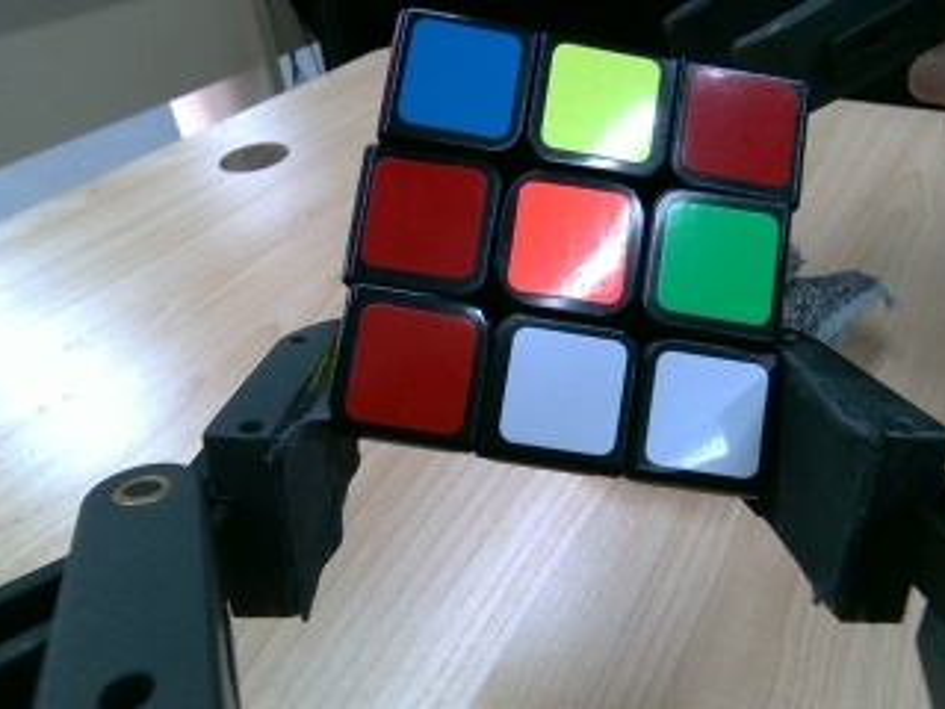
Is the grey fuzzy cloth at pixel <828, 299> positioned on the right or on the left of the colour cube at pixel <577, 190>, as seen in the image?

Right.

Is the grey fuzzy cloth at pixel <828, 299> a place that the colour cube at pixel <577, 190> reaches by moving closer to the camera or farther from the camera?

Farther.

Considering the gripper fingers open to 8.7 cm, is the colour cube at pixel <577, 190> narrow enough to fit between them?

Yes.

